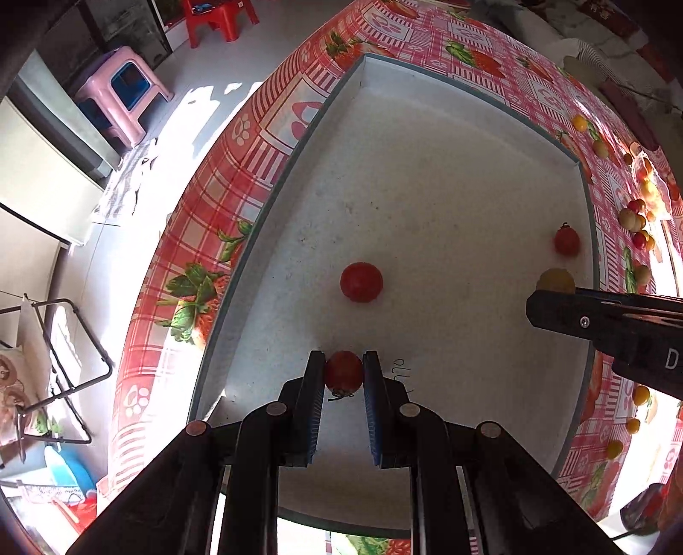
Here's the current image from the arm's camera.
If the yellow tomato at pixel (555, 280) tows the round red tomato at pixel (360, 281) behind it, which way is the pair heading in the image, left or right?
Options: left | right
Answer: right
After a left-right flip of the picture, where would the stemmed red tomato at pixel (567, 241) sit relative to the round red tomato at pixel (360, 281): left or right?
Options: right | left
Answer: left
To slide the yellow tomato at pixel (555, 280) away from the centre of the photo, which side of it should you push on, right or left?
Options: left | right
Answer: left
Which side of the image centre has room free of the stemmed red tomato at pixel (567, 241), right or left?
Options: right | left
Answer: left
